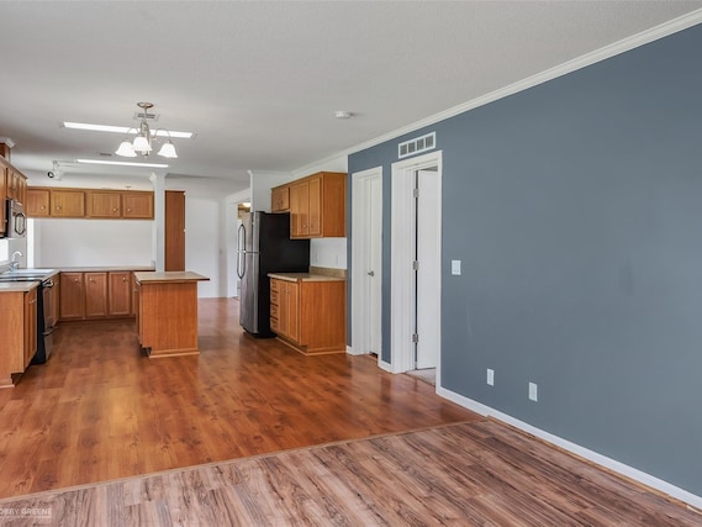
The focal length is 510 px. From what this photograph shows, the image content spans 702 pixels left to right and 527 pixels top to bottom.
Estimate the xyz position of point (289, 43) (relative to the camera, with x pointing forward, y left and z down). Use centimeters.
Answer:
(282, 34, -121)

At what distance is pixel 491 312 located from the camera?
12.3 feet

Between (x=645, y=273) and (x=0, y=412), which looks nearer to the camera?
(x=645, y=273)

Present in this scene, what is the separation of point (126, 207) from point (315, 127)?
17.8 ft

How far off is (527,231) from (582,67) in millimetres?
1046

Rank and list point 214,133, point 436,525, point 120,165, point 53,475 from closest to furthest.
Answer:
point 436,525, point 53,475, point 214,133, point 120,165

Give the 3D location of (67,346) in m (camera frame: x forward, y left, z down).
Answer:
(6.34, 3.48, 1.01)

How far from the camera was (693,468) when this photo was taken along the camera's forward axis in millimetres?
2472

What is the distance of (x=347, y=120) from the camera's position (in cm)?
453

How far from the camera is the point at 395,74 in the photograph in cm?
332

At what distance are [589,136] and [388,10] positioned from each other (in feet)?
4.68

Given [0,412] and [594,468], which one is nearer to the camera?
[594,468]

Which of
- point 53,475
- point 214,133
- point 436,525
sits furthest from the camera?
point 214,133

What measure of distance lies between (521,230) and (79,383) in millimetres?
4003

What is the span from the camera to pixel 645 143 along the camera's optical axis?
268cm

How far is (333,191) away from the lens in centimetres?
595

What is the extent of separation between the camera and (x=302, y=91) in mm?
3706

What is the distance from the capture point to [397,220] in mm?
4998

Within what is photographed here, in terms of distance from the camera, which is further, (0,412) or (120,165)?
(120,165)

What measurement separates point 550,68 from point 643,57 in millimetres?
575

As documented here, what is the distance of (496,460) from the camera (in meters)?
2.99

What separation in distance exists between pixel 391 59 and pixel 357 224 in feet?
9.23

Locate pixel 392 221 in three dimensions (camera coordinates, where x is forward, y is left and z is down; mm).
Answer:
(5026, -413, -412)
